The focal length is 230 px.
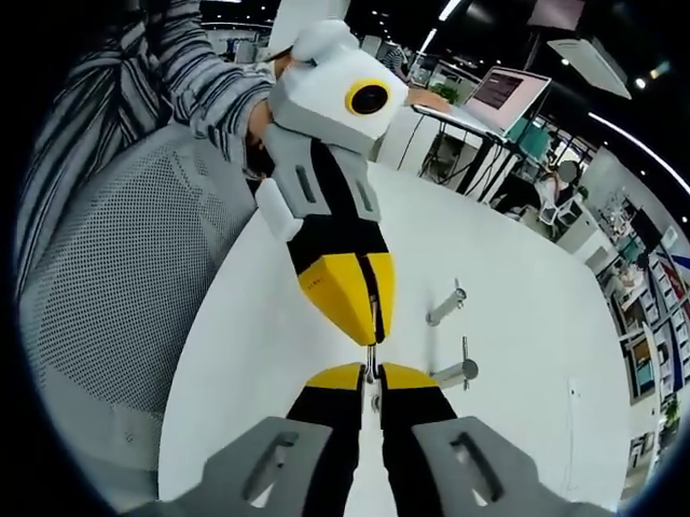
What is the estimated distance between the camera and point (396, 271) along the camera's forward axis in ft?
0.96

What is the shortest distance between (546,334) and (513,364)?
0.435 ft

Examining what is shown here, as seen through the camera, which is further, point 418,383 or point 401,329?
point 401,329

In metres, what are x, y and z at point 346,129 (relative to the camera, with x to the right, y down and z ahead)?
(-0.008, -0.086, 0.128)

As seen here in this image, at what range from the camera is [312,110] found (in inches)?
4.14

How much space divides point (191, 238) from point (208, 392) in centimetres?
16.8

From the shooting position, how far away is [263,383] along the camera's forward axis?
0.17 m

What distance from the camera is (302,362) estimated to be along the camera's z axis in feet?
0.64

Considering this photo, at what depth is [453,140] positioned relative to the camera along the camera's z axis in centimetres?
199.4

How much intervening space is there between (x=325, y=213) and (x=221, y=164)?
0.752 ft

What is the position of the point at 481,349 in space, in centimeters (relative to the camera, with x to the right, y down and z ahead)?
(15.8, 11.1, 24.8)

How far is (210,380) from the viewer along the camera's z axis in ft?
0.51

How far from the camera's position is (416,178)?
485mm

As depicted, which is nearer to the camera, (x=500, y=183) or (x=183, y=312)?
(x=183, y=312)

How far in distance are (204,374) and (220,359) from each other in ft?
0.08

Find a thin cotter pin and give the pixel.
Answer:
[371,359]

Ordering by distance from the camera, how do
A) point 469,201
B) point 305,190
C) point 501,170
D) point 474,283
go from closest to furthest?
1. point 305,190
2. point 474,283
3. point 469,201
4. point 501,170

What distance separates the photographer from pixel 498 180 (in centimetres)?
168.3
